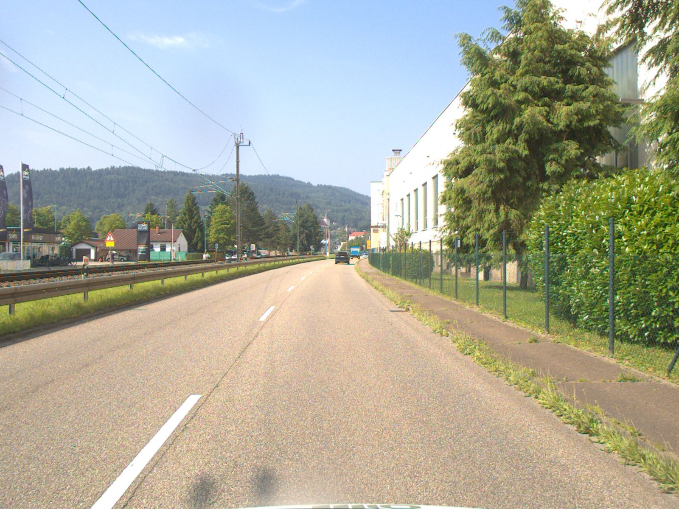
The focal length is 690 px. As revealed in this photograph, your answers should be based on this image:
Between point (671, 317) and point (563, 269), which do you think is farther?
point (563, 269)

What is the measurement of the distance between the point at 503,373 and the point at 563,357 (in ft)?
4.29

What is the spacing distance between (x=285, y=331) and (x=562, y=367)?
596 cm

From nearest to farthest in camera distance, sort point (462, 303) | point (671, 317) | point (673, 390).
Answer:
1. point (673, 390)
2. point (671, 317)
3. point (462, 303)

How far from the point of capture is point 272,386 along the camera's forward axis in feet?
25.9

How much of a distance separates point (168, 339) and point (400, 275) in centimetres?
2577

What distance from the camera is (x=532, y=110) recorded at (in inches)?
672

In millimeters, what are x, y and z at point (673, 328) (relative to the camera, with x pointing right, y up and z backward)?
(4906, -1043, -10152)

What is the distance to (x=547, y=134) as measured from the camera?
18193mm

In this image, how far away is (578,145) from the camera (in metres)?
17.6

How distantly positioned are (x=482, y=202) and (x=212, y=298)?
918 cm

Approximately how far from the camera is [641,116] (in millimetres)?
8341

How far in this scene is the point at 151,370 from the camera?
8725 millimetres

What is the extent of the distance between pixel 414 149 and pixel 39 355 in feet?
193

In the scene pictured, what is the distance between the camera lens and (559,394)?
700 centimetres

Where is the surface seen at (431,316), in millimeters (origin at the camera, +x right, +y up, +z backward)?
(2062, -1332, -15460)

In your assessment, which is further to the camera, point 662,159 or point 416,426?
point 662,159

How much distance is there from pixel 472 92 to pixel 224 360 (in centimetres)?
1229

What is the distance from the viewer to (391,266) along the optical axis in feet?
142

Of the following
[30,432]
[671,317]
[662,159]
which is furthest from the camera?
[671,317]

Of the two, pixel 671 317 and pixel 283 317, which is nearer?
pixel 671 317

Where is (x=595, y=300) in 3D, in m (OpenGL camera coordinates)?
(4.13, -0.70, -11.13)

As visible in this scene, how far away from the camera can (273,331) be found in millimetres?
13346
